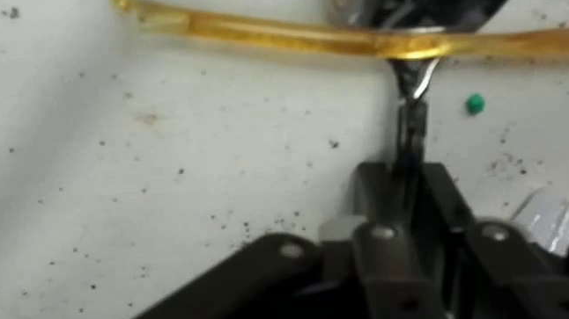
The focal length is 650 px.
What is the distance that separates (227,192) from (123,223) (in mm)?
30

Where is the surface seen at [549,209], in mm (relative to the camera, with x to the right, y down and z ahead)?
(73, 14, 179)

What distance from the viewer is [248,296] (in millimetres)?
106

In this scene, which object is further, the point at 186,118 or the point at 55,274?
the point at 55,274

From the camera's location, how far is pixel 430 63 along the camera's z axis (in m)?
0.152

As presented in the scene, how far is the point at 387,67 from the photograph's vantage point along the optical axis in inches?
6.08

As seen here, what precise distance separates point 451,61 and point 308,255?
0.065m

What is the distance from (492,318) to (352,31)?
0.069m

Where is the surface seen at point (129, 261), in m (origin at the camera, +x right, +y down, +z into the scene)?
(-0.044, 0.029, 0.182)

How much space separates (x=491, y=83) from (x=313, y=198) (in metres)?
0.054

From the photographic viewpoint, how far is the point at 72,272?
183 mm

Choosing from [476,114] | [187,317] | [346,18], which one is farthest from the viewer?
[476,114]

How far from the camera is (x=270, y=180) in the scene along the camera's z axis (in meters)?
0.170

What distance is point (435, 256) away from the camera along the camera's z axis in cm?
14.6

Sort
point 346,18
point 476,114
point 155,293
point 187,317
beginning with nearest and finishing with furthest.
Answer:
point 187,317 < point 346,18 < point 476,114 < point 155,293

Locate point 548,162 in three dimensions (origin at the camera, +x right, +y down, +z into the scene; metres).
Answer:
(0.070, 0.001, 0.173)

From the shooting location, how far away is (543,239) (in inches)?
7.16

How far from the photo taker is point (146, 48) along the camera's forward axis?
148 mm

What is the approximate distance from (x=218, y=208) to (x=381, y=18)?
6.8cm

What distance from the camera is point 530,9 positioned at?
0.488ft

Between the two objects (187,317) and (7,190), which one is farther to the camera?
(7,190)

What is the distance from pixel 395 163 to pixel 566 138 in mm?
46
